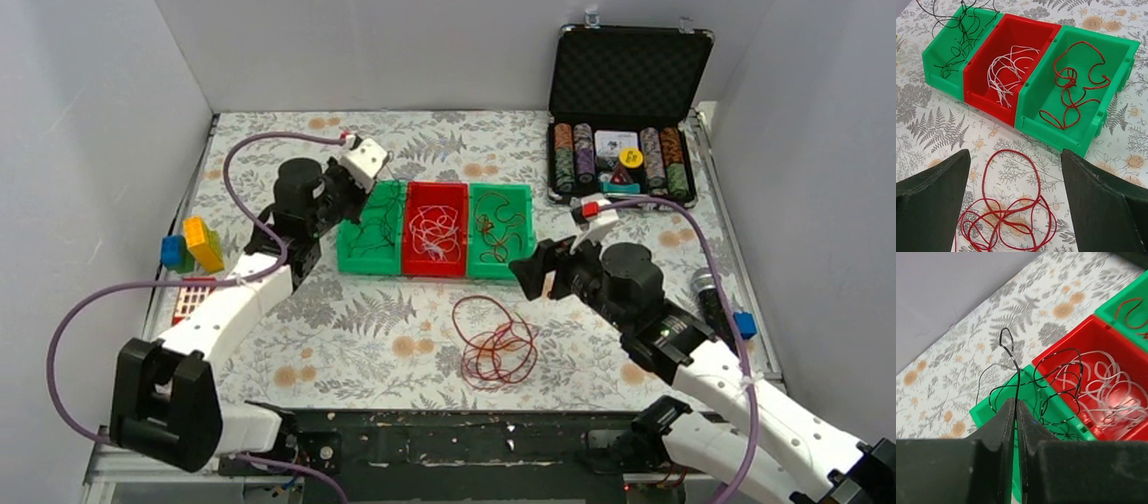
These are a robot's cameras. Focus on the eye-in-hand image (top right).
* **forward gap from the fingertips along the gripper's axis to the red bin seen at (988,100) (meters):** 0.189
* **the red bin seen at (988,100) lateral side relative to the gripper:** left
